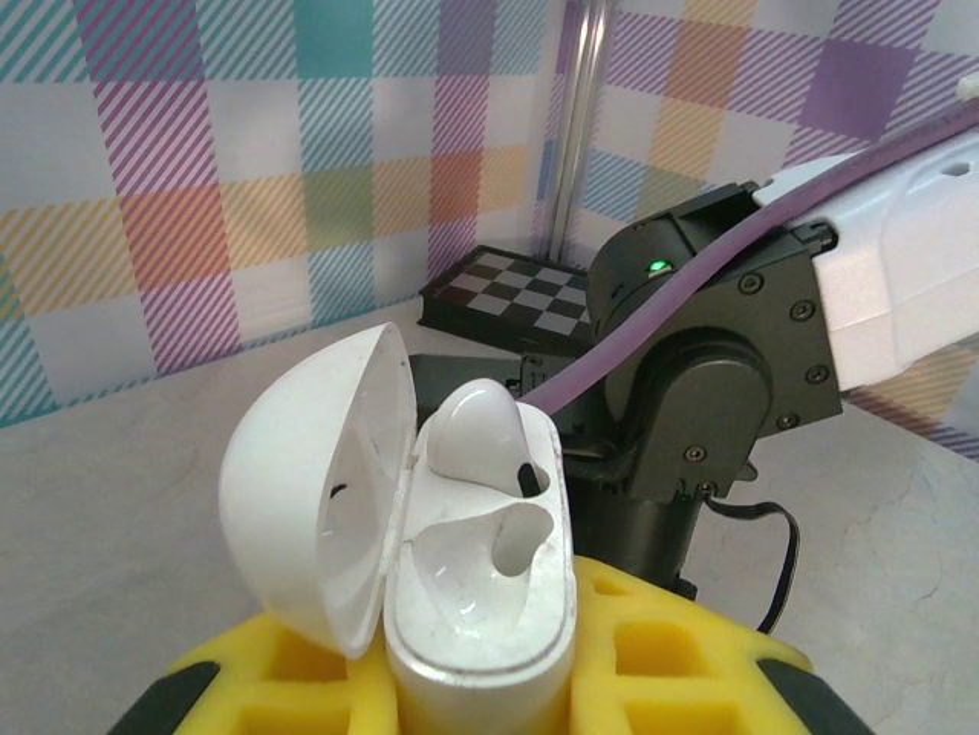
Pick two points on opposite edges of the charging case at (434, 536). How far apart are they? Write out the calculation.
Actual size ≈ 4.3 cm
Edges: (269, 388), (571, 659)
Apparent size = √((571 − 269)² + (659 − 388)²) = 406 px
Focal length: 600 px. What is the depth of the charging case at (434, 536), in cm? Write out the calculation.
Depth = focal length × actual size ÷ apparent size = 600 × 4.3 ÷ 406 = 6.4 cm
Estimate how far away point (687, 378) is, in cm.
16.0
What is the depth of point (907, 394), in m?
0.684
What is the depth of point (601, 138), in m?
0.861
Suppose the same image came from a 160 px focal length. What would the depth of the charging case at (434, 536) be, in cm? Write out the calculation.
Depth = focal length × actual size ÷ apparent size = 160 × 4.3 ÷ 406 = 1.7 cm
